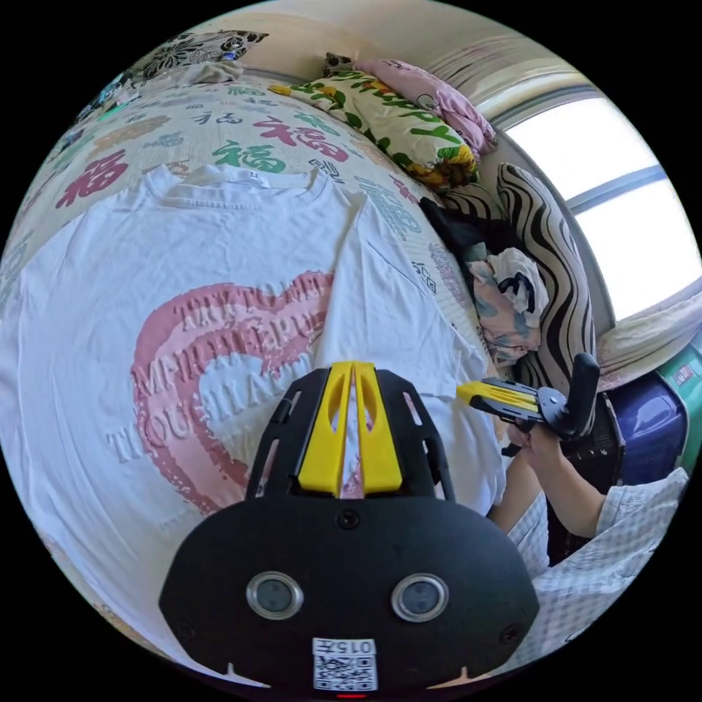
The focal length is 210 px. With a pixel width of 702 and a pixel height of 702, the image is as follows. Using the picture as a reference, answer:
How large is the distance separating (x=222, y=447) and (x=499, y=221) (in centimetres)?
108.5

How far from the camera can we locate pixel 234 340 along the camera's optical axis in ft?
0.550

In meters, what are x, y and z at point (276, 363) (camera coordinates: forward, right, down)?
(0.185, -0.074, 0.005)

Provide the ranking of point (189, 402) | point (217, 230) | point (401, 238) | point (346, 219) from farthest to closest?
point (401, 238) > point (346, 219) > point (217, 230) > point (189, 402)

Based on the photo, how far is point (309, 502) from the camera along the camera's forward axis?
5.0cm

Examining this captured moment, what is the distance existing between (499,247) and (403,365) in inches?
29.11

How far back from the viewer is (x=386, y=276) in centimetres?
32.0

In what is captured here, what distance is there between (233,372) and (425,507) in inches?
6.78

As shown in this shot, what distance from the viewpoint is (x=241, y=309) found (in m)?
0.177

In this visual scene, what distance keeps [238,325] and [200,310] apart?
0.039 m

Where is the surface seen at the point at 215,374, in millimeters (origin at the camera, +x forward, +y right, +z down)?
(151, -119, 14)

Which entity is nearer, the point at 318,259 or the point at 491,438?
the point at 318,259

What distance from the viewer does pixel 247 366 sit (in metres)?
0.169

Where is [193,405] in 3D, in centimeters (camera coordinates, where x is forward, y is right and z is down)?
(13.5, -13.3, 3.9)

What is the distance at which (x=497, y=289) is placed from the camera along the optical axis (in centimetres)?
54.3

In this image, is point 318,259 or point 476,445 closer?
point 318,259

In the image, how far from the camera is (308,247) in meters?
0.243

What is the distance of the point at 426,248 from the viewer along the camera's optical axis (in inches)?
18.72

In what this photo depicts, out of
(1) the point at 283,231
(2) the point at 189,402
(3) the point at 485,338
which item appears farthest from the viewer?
(3) the point at 485,338

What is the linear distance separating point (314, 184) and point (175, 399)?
0.390 m

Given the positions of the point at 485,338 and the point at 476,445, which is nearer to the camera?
the point at 476,445

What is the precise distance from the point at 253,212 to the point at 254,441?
269 millimetres

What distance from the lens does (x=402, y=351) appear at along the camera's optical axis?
28.4cm
